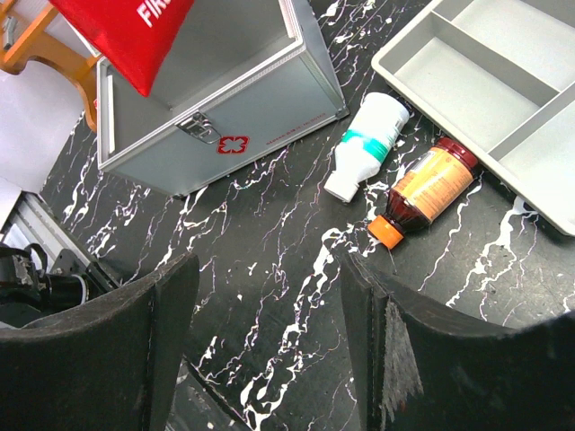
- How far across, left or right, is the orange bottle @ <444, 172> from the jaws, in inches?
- Right 5.3 in
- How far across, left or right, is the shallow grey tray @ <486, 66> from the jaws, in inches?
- Right 7.5 in
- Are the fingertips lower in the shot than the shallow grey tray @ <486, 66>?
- Yes
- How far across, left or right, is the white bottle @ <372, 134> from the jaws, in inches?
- Right 3.4 in
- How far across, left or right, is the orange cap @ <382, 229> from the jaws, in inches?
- Right 3.5 in
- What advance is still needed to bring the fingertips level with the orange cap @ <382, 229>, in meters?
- 0.099 m
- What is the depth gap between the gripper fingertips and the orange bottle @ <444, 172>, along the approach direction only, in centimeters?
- 12.0 cm
